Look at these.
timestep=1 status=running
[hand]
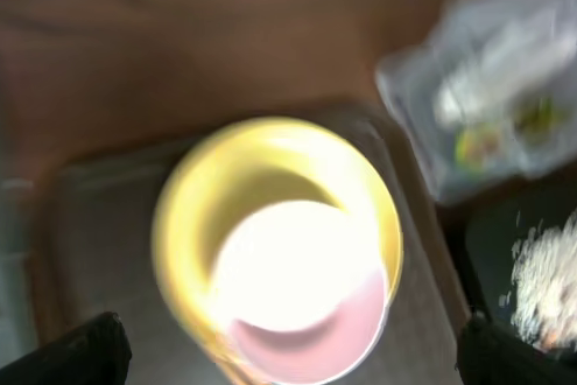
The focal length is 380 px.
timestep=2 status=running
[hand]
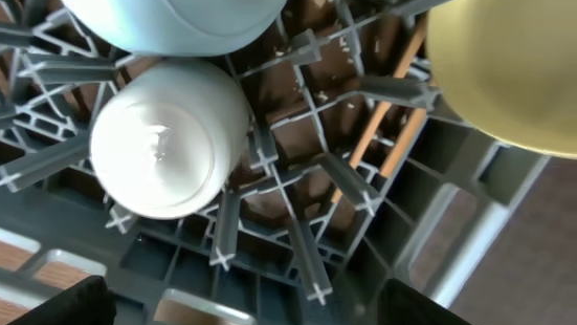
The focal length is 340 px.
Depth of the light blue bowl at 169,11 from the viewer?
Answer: 4.9 inches
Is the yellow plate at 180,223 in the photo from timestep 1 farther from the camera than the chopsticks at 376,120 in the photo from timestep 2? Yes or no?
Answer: yes
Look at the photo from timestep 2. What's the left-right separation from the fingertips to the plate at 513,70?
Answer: 5.1 inches right
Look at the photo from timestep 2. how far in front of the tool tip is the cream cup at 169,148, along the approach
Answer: 2.1 inches
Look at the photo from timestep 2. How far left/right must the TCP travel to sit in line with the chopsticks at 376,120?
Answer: 3.4 inches right
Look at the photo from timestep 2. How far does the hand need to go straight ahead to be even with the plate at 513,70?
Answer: 3.8 inches
